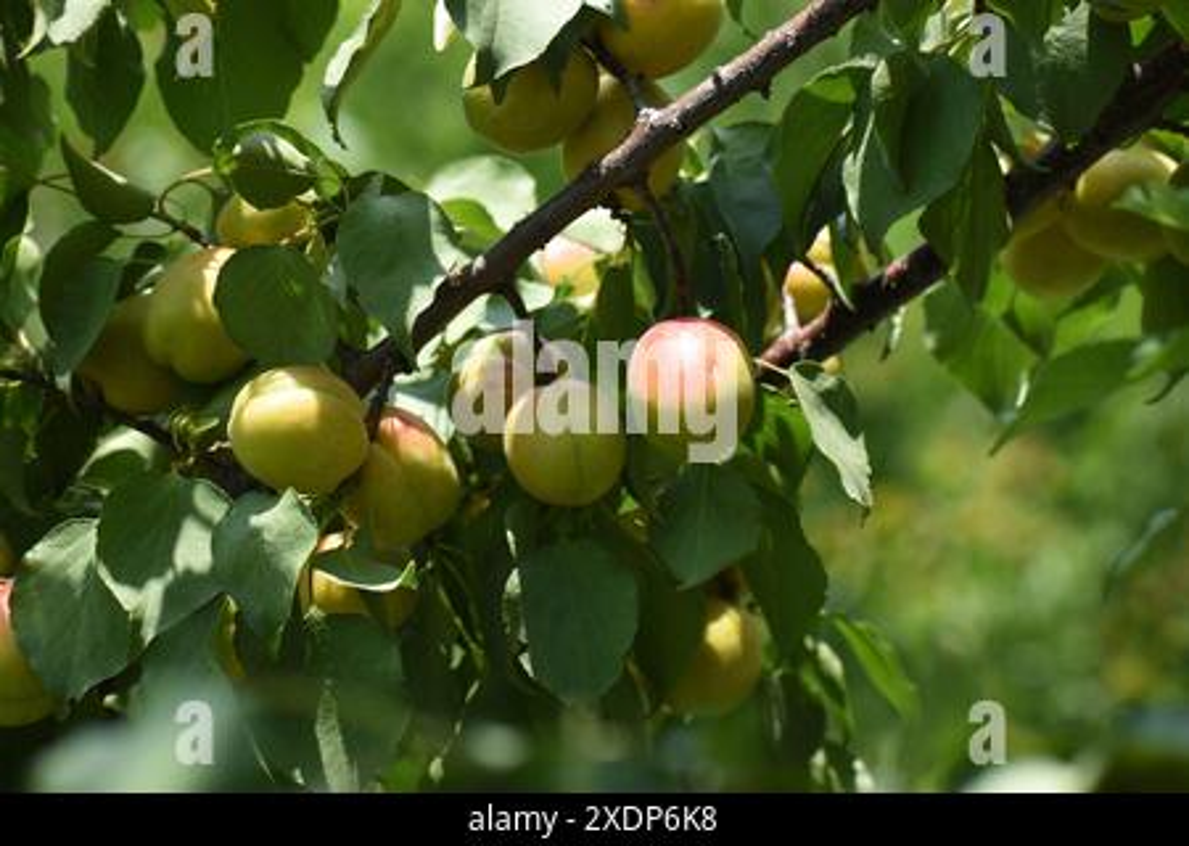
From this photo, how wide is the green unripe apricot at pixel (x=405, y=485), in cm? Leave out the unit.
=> 4.3
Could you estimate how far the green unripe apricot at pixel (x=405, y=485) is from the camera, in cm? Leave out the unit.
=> 107.3
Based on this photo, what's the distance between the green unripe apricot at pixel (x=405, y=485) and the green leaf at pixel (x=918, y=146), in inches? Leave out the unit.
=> 7.5
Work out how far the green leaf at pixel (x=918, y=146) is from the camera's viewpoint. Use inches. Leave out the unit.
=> 42.5
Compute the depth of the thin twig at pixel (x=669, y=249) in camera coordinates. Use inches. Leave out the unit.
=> 43.9
